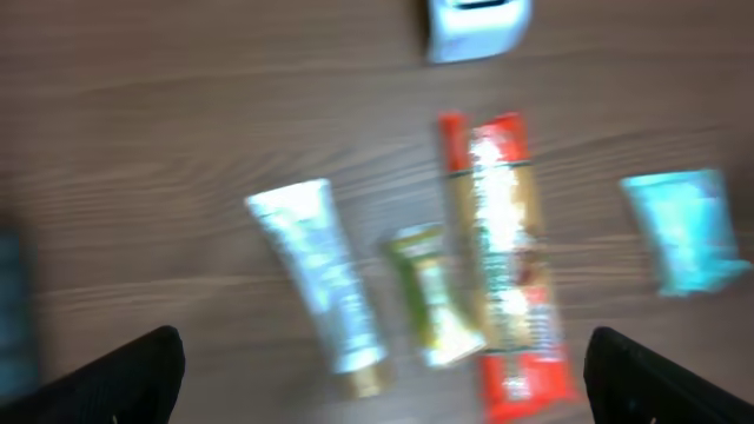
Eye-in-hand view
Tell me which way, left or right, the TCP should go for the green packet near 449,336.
right
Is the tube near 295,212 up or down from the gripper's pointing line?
down
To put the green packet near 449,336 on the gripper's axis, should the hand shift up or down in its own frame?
down
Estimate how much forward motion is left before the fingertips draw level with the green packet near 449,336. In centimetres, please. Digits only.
19.2
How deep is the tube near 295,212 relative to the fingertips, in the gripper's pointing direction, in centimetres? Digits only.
26.0
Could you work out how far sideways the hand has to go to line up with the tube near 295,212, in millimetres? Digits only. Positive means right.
-80
